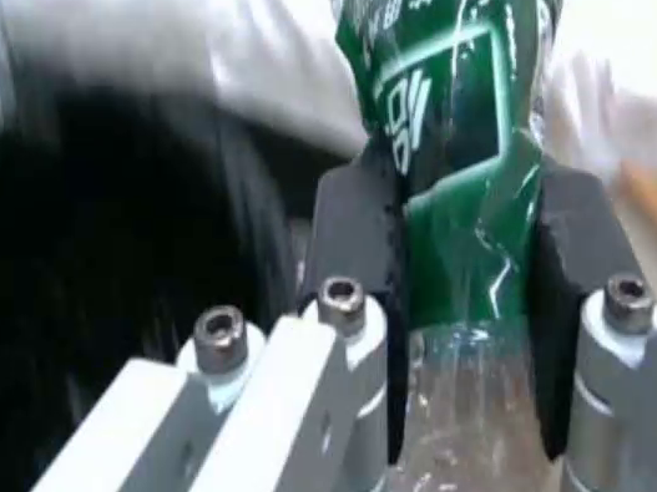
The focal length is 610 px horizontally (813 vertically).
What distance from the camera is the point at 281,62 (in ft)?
2.383

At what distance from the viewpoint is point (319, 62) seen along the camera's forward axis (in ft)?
2.393

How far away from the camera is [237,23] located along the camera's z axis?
691mm

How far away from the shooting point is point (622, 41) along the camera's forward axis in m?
0.902

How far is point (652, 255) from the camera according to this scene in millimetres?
814

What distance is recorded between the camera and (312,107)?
0.774 meters

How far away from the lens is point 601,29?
898 millimetres

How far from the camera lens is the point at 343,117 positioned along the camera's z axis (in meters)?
0.779

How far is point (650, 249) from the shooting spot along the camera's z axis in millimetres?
818

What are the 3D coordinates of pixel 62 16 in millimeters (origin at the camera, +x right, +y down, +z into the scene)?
(-273, -180, 646)
